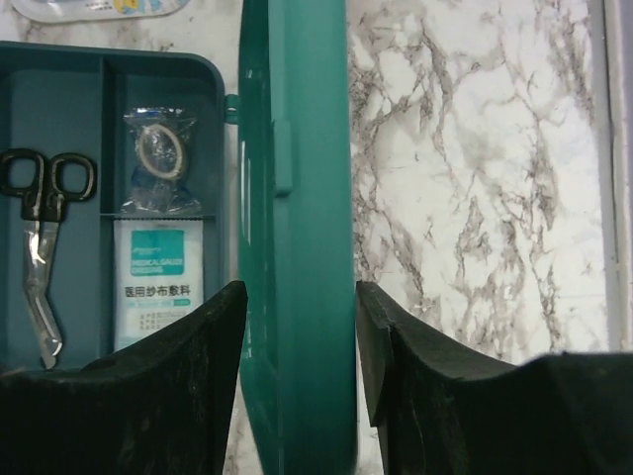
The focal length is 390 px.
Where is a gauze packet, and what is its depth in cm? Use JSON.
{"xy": [156, 297], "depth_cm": 26.6}
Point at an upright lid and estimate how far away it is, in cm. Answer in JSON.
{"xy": [297, 148], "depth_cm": 11.2}
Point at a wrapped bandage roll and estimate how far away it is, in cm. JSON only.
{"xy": [158, 158], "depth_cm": 26.3}
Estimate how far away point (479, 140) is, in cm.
43.0
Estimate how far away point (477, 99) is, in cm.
43.2
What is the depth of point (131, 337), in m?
0.26
